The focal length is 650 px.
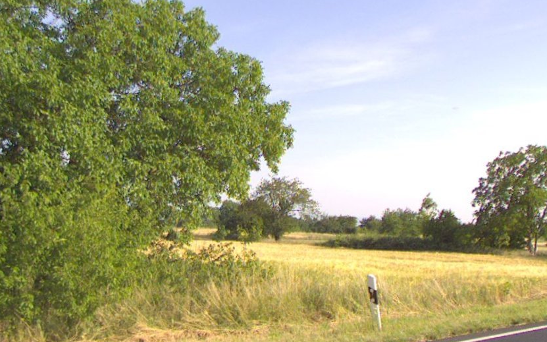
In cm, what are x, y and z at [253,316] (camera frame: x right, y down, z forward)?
(-44, 288, 1334)

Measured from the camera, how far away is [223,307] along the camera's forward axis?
1299cm

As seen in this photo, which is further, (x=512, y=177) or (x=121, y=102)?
(x=512, y=177)

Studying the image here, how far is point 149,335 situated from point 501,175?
6464 cm

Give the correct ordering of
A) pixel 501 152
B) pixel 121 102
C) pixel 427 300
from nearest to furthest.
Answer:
pixel 427 300
pixel 121 102
pixel 501 152

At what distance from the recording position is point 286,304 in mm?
13971

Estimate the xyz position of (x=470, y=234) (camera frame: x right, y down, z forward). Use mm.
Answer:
(19608, 6349, 69260)

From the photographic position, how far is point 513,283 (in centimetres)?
2108

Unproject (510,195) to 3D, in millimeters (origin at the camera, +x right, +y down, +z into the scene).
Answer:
(21577, 2336, 64415)

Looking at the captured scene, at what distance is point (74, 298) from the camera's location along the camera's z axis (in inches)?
411

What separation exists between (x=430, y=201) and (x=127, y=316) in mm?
74081

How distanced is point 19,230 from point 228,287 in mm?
4461

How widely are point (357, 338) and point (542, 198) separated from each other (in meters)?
56.6

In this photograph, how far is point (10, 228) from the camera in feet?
34.0

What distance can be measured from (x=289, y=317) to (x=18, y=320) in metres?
5.96

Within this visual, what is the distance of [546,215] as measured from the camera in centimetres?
6547

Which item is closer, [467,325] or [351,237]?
[467,325]

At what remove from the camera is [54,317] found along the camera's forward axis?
11806 millimetres

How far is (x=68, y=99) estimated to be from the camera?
66.6 feet

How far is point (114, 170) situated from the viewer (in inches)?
717

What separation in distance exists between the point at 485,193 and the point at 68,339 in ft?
198

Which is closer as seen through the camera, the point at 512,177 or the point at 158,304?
the point at 158,304

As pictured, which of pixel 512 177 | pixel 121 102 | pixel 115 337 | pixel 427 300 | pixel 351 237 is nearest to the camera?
pixel 115 337
